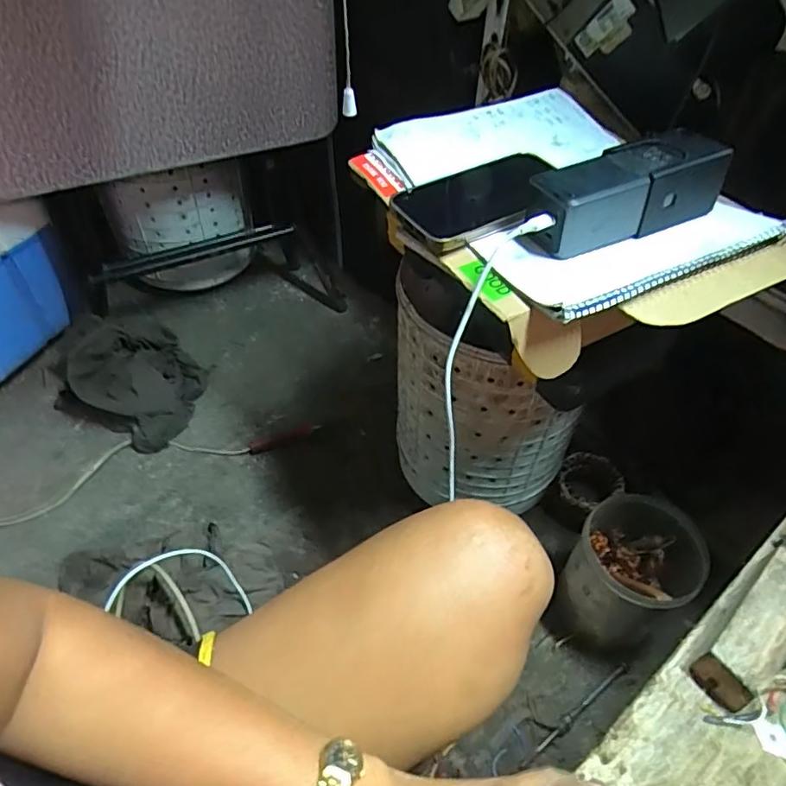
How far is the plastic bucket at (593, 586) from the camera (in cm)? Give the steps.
Endpoints: (667, 502), (597, 650)
Actual span: about 21.0 cm
Span in the image = sqrt((667 - 597)^2 + (650 - 502)^2) = 164 px
Focal length: about 560 px
Depth = focal length * actual span / span in the image = 560 * 21.0 / 164 = 71.7 cm
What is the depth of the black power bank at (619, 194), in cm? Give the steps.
Endpoints: (529, 214), (733, 154)
Actual span: about 17.0 cm
Span in the image = sqrt((733 - 529)^2 + (214 - 154)^2) = 213 px
Depth = focal length * actual span / span in the image = 560 * 17.0 / 213 = 44.7 cm
